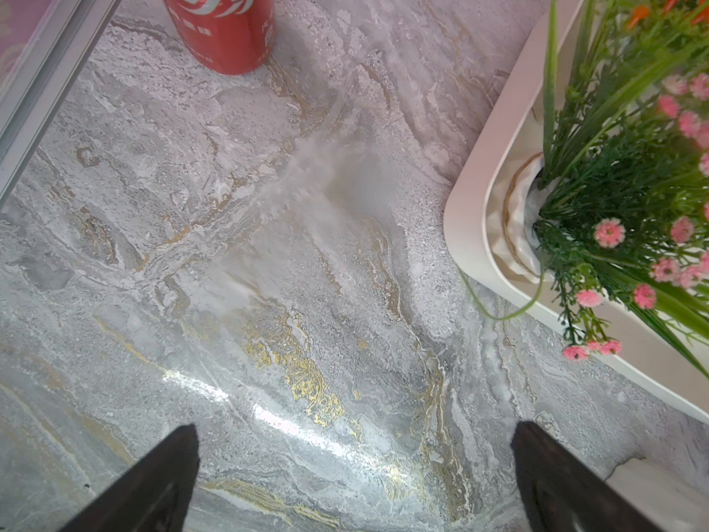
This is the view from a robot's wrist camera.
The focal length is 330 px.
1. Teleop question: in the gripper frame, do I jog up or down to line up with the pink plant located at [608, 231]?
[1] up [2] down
1
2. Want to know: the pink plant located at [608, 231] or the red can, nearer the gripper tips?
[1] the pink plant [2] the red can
1
